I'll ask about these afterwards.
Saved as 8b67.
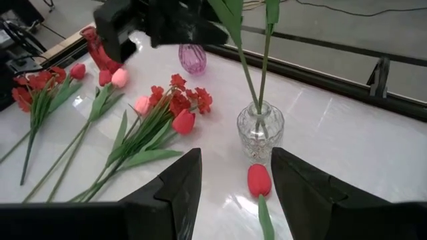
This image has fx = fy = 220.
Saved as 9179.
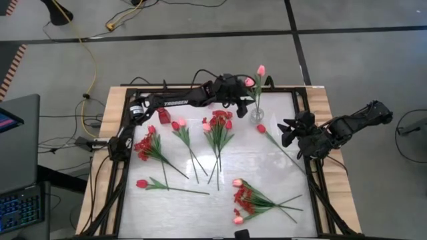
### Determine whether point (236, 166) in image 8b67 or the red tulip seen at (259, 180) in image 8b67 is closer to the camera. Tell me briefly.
The red tulip seen at (259, 180) in image 8b67 is closer.

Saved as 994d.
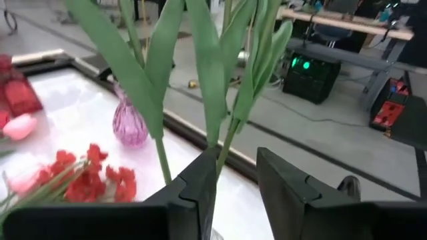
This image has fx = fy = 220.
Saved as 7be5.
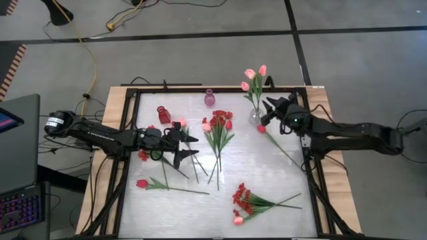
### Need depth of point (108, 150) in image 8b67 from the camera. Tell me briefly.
I'd say 41.2 centimetres.

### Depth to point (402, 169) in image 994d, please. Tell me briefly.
Approximately 167.3 centimetres.

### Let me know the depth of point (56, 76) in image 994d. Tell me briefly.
Depth: 56.8 centimetres.

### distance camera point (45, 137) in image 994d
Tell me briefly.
Somewhere near 37.7 centimetres.

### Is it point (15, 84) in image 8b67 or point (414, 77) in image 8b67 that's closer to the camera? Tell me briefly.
Pretty sure it's point (15, 84) in image 8b67.

